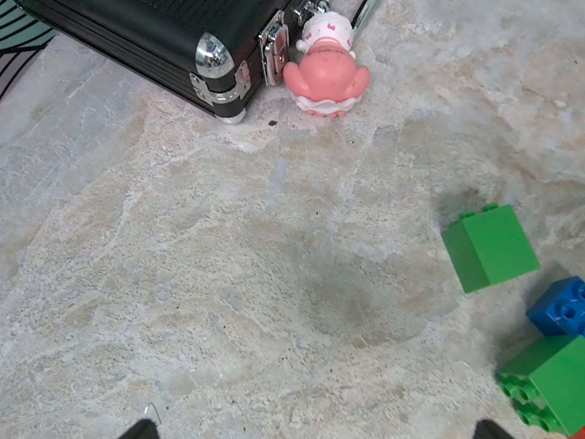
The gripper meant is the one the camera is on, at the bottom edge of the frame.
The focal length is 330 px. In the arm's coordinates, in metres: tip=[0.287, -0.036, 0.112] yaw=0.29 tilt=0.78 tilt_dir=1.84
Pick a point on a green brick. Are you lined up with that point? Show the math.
Green brick: at (561, 386)
Going straight down, the gripper lands at: (311, 392)
Offset right in the picture: about 0.130 m
Offset up in the picture: about 0.004 m
Picture right, in the arm's axes = (cos(yaw), sin(yaw)) = (cos(0.29), sin(0.29)) = (0.958, 0.286)
Picture up, in the arm's axes = (-sin(yaw), cos(yaw)) = (-0.286, 0.958)
Move = offset right * picture right + offset up * picture up = 0.130 * (0.958, 0.286) + 0.004 * (-0.286, 0.958) = (0.123, 0.041) m
Goal = tip + move = (0.287, -0.036) + (0.123, 0.041) = (0.410, 0.005) m
Distance to move = sqrt(0.123^2 + 0.041^2) = 0.130 m
Lined up (within 0.02 m)? 0.130 >= 0.02, so no
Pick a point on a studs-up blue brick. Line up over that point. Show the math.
Studs-up blue brick: at (568, 310)
Going straight down, the gripper lands at: (311, 392)
Offset right in the picture: about 0.149 m
Offset up in the picture: about 0.041 m
Picture right, in the arm's axes = (cos(yaw), sin(yaw)) = (cos(0.29), sin(0.29)) = (0.958, 0.286)
Picture up, in the arm's axes = (-sin(yaw), cos(yaw)) = (-0.286, 0.958)
Move = offset right * picture right + offset up * picture up = 0.149 * (0.958, 0.286) + 0.041 * (-0.286, 0.958) = (0.131, 0.082) m
Goal = tip + move = (0.287, -0.036) + (0.131, 0.082) = (0.418, 0.046) m
Distance to move = sqrt(0.131^2 + 0.082^2) = 0.155 m
Lined up before the move (within 0.02 m)? 0.155 >= 0.02, so no
